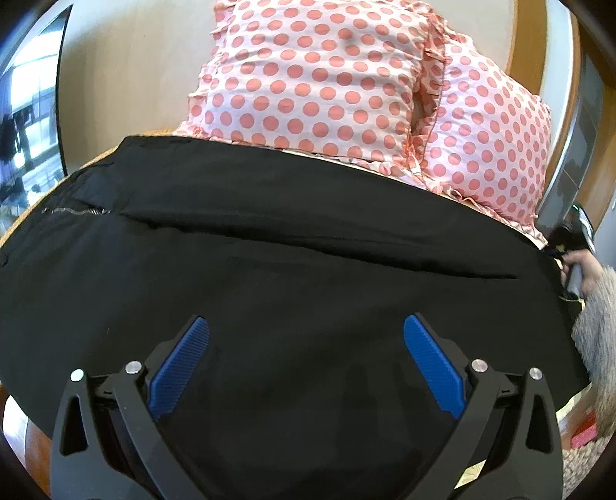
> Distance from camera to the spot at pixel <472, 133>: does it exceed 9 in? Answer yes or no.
Yes.
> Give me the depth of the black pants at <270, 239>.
I'd say 193 mm.
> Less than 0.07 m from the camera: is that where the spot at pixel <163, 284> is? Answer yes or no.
No.
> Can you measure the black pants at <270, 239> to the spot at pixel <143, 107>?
Straight line: 629 mm.
